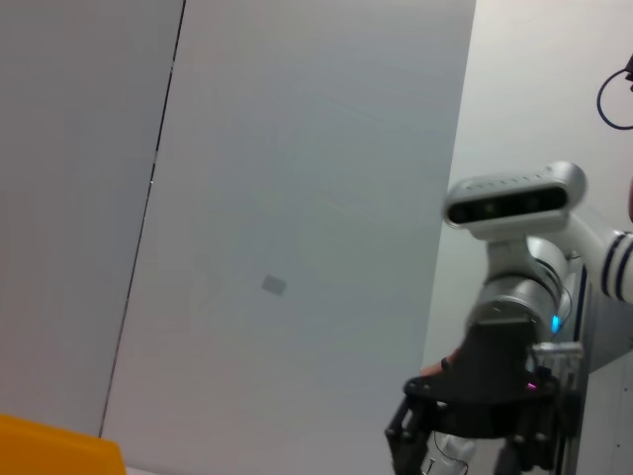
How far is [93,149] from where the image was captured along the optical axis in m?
0.693

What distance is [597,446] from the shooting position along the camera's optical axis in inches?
71.41

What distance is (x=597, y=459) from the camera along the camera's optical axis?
5.936 ft

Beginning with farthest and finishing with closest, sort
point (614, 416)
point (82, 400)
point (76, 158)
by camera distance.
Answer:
point (614, 416) > point (82, 400) > point (76, 158)

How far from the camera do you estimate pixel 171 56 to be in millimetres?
832

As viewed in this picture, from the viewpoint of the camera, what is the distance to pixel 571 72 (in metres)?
2.445

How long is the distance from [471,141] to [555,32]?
1.807 ft

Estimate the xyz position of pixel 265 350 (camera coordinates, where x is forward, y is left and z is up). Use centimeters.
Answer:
(78.2, 5.8, -14.3)

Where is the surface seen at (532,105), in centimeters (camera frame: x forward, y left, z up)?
(245.5, -89.8, 54.5)

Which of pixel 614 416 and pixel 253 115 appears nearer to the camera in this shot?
pixel 253 115

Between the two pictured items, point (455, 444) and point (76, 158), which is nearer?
point (76, 158)

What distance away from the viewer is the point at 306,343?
2.542ft

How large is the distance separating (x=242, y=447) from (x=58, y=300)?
0.964 feet

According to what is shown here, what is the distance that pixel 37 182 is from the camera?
61.1cm

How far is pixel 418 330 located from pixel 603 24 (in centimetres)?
221.9

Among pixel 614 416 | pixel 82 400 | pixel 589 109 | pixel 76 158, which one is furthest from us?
pixel 589 109

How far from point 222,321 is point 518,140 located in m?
1.987

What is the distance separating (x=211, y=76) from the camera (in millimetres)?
826

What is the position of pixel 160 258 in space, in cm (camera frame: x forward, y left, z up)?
(81.2, 20.1, -2.5)

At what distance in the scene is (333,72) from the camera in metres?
0.805

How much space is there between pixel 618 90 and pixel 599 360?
117.7cm

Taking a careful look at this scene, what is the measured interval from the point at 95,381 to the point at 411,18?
62.4 centimetres

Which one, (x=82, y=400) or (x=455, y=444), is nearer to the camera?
(x=82, y=400)
